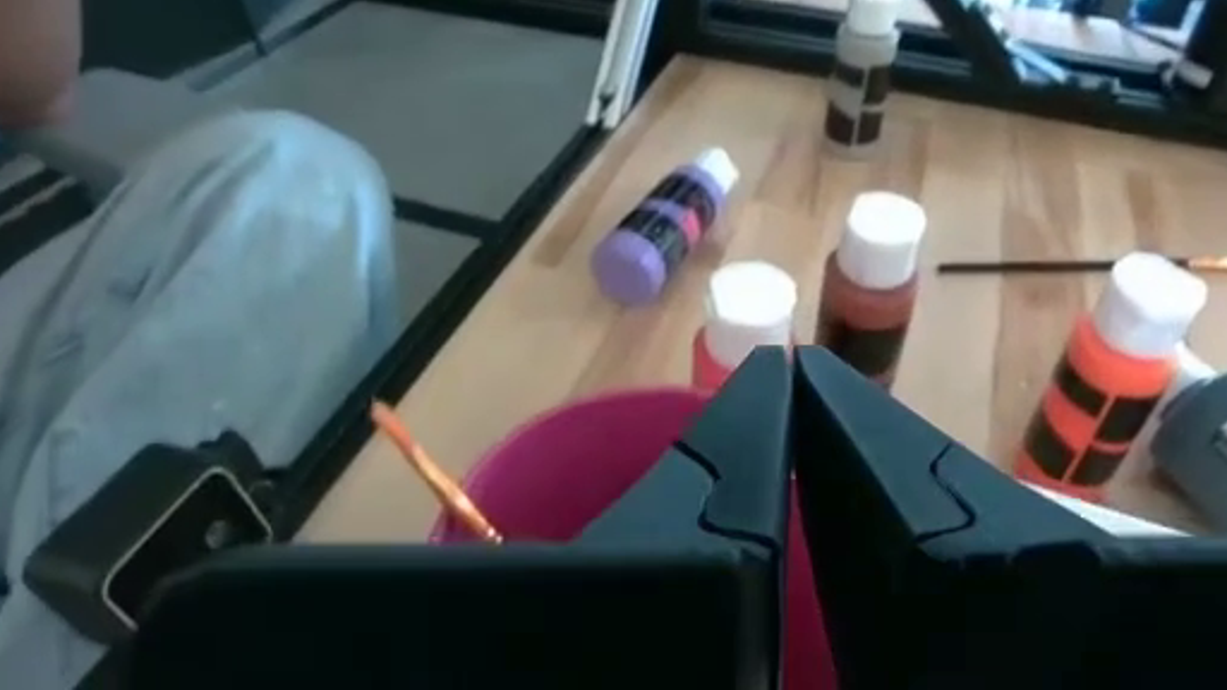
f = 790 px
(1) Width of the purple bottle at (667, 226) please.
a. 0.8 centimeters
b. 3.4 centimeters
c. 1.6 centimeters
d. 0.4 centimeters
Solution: b
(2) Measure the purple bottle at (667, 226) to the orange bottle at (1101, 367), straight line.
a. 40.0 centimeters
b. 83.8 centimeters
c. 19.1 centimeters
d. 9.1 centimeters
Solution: c
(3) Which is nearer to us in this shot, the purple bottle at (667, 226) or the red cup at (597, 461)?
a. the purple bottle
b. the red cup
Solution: b
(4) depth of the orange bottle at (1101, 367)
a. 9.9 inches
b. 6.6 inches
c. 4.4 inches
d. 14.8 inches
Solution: a
